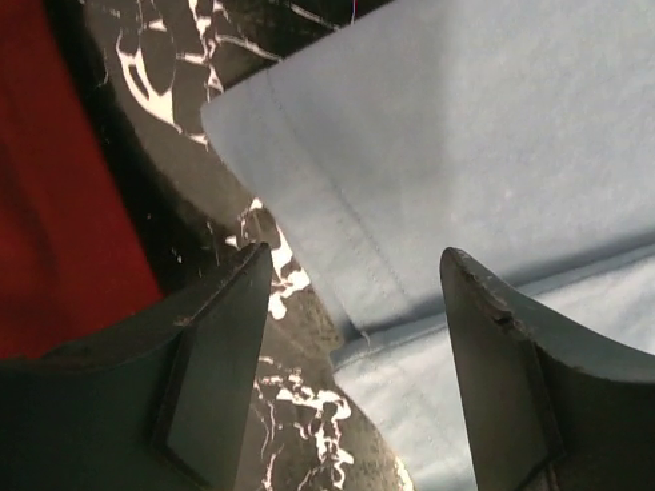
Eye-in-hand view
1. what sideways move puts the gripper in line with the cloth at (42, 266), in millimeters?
91 millimeters left.
